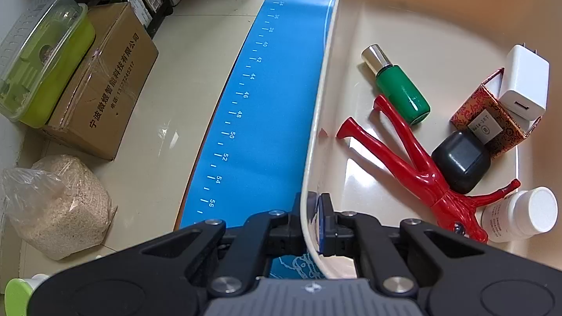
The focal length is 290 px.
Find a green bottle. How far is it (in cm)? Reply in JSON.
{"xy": [400, 88], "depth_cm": 22.6}
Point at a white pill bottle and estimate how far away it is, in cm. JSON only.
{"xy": [521, 215], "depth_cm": 14.8}
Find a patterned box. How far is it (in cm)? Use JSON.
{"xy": [494, 121], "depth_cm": 19.2}
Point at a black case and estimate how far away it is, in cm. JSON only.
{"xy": [462, 162], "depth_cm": 20.0}
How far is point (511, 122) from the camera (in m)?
0.18
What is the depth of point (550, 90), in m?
0.20
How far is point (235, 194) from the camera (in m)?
0.22
